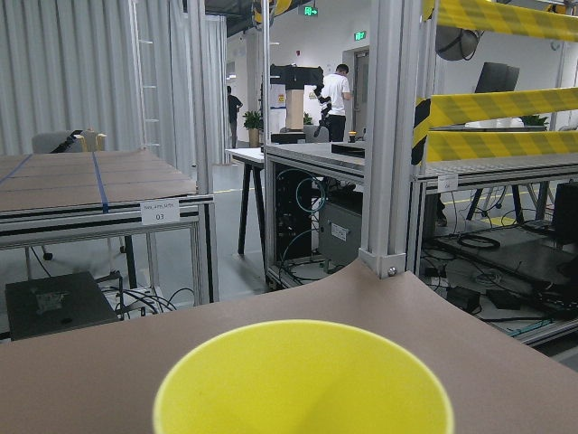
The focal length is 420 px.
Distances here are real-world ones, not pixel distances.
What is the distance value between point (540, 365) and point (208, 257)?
784 mm

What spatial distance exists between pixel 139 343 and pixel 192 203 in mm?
642

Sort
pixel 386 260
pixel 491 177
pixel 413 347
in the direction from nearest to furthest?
pixel 413 347, pixel 386 260, pixel 491 177

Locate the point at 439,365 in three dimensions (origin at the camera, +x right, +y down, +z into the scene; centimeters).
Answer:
(9.8, 9.6, 27.3)

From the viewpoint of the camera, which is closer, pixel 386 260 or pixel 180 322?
pixel 180 322

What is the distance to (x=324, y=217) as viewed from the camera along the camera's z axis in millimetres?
2233

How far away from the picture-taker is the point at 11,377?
27.1 centimetres

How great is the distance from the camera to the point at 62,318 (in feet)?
4.300

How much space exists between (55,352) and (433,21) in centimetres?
116.7

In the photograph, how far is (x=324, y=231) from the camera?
224.9cm

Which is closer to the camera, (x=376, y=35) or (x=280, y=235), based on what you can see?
(x=376, y=35)

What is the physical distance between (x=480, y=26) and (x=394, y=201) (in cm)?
110.0

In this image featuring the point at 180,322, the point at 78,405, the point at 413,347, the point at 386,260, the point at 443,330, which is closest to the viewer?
the point at 78,405

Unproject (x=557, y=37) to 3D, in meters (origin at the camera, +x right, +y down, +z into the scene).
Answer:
(0.889, -0.600, 1.379)

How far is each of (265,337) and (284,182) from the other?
2121mm

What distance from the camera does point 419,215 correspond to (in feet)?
4.073

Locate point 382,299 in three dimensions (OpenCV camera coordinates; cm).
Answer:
(7.9, 6.9, 35.7)

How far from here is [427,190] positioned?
4.060 ft

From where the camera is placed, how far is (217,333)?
32.1 centimetres

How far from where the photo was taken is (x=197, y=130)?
0.905m

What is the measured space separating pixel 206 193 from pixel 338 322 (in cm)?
66.7

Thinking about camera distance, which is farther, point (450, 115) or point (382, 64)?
point (450, 115)

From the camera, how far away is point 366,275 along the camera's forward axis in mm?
395
